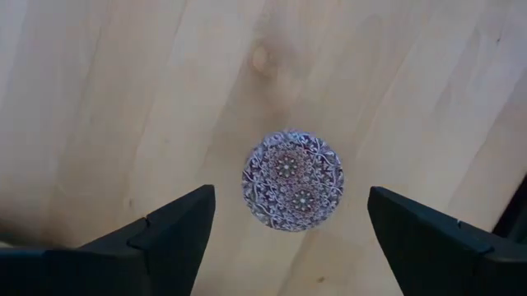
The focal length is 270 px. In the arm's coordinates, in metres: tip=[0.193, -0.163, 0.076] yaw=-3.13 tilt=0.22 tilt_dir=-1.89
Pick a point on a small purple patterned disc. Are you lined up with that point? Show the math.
Small purple patterned disc: pixel (293, 178)
Spot straight below the gripper: (276, 170)
Gap right in the picture ≈ 0.010 m
Gap up in the picture ≈ -0.005 m
Picture right, in the arm's axes = (cos(yaw), sin(yaw)) = (cos(-3.13), sin(-3.13)) = (-1.000, -0.012)
Picture up, in the arm's axes = (-sin(yaw), cos(yaw)) = (0.012, -1.000)
Move = gap right * picture right + gap up * picture up = 0.010 * (-1.000, -0.012) + (-0.005) * (0.012, -1.000) = (-0.010, 0.005) m
New position = tip + move = (0.193, -0.163) + (-0.010, 0.005) = (0.183, -0.158) m
Length of the move = sqrt((-0.010)^2 + 0.005^2) = 0.011 m
Lined up (within 0.02 m)? 0.011 < 0.02, so yes
